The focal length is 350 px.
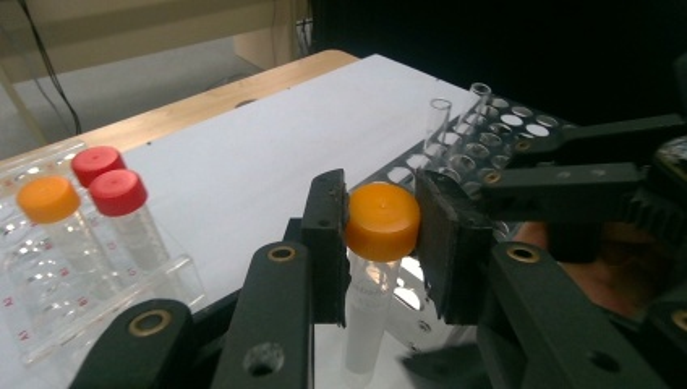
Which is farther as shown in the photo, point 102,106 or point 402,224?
point 102,106

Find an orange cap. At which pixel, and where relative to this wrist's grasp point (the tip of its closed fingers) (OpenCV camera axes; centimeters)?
[384,221], offset (0.2, 0.5, -1.4)

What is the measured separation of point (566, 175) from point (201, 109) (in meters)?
0.461

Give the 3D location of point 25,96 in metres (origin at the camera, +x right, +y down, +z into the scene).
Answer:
(-1.094, -0.338, 1.201)

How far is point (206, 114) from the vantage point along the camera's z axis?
0.472 meters

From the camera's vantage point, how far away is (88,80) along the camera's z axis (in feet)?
6.316

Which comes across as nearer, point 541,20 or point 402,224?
point 402,224

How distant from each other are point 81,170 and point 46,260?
0.226ft

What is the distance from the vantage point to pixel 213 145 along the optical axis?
388 millimetres

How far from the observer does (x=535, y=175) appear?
0.121 meters

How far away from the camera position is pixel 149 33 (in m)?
1.355

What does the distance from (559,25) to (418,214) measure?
0.902 m

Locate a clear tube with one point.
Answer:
(368, 310)

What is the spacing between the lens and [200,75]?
203.8 centimetres

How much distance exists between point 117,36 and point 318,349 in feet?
4.920

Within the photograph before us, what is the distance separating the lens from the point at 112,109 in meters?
1.715

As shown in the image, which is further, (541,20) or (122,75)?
(122,75)

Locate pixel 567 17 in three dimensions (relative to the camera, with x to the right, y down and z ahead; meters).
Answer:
(0.489, -0.387, 0.759)

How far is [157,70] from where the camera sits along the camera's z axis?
205.8 centimetres
